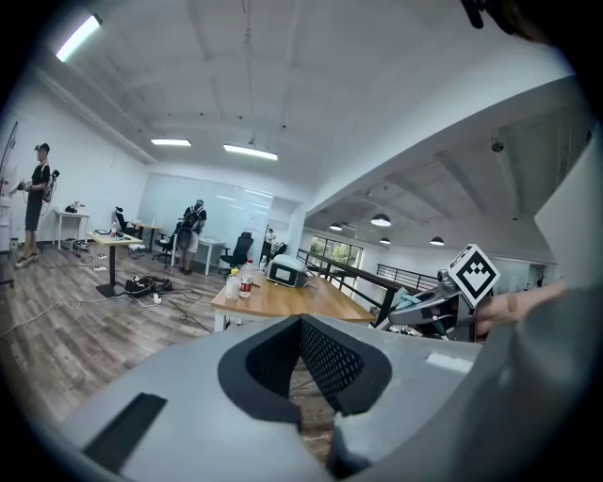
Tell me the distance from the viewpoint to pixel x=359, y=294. 139.6 cm.
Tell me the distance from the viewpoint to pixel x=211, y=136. 320.0 cm.
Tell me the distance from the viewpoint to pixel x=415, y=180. 332.4 cm.
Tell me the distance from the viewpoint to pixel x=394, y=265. 718.4 cm.
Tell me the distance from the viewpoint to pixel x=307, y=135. 301.7 cm.
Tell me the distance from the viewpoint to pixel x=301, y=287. 124.7 cm.
